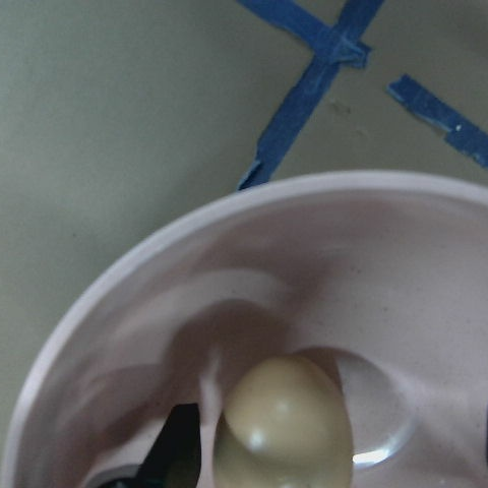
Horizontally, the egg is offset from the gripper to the left.
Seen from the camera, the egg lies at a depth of 13.4 centimeters.
